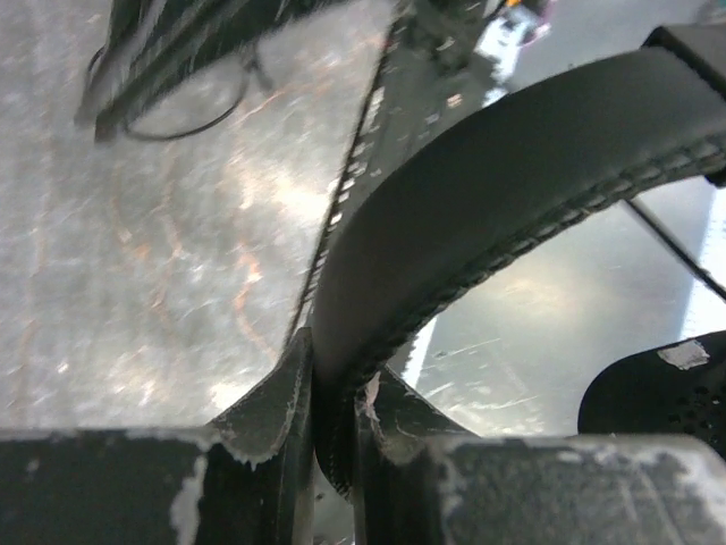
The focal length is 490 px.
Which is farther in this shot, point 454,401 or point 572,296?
point 572,296

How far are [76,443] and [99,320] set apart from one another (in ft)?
1.263

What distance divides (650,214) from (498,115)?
596mm

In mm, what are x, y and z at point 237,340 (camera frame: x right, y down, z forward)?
(-107, 57, 411)

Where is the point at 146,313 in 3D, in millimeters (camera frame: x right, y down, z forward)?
(-173, 33, 383)

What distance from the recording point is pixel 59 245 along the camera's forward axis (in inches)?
14.11

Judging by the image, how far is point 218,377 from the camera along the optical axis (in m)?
0.405

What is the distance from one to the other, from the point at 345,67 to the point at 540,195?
1.349ft

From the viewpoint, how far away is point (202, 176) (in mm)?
398

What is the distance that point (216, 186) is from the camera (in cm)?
40.2

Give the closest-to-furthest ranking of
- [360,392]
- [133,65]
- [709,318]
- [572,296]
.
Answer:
[360,392] < [133,65] < [572,296] < [709,318]

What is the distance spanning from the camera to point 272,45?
418mm

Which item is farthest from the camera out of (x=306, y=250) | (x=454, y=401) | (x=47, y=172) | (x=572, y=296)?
(x=572, y=296)

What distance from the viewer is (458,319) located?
1.609ft

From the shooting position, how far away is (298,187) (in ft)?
1.407

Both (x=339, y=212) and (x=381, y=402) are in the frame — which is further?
(x=339, y=212)

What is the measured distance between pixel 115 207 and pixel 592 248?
485mm

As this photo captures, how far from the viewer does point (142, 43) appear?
0.142 m

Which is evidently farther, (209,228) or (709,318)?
(709,318)

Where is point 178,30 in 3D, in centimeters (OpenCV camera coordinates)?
(-5.4, -7.0, 13.9)

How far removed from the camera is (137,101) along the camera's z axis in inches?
5.91

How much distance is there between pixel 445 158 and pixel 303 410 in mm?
51
